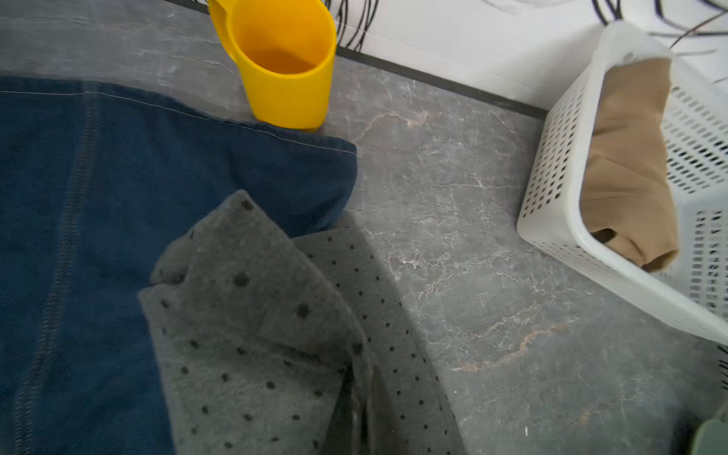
| closer to camera (the point at x=525, y=399 vs the point at x=639, y=209) | point at x=639, y=209 |
| the point at x=639, y=209 → the point at x=482, y=182 length (centimetres) | 14.3 |
| the point at x=596, y=234 z distance from camera (centimetres) | 24.2 |
| spatial distance the point at x=68, y=27 to the point at x=555, y=247 (centimetres) | 54.2 |
| the point at x=457, y=313 observed depth (centimetres) | 29.1 |
